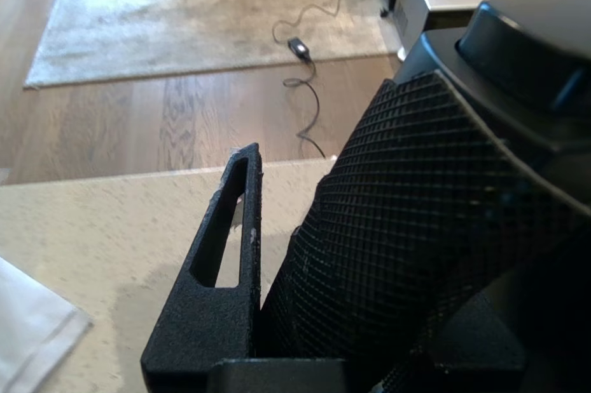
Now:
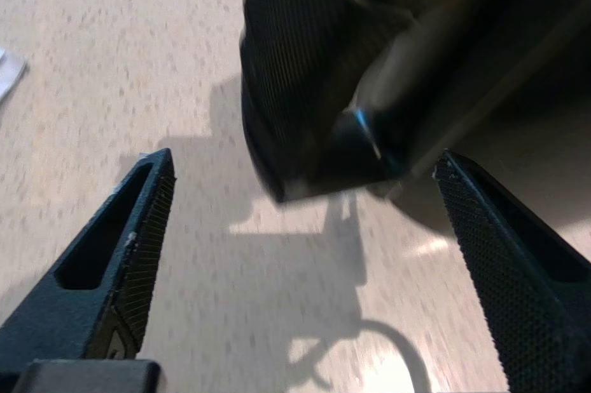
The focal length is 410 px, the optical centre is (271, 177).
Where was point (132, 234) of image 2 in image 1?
on the gripper
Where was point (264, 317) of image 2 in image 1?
out of view
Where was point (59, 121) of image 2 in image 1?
[113, 383]
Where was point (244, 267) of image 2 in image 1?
out of view
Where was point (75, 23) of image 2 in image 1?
[138, 286]
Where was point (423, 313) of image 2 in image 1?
out of view
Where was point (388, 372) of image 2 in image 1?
out of view
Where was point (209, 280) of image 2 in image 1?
out of view
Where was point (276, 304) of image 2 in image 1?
out of view
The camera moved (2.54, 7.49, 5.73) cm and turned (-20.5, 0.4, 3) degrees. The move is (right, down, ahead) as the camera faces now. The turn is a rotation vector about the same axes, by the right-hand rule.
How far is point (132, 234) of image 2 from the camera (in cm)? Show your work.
Match in image 1: it moves with the camera, so can't triangulate
Estimated depth ≈ 9.0 cm
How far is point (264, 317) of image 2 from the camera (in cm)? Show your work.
Match in image 1: out of view, so can't triangulate
Estimated depth ≈ 21.2 cm
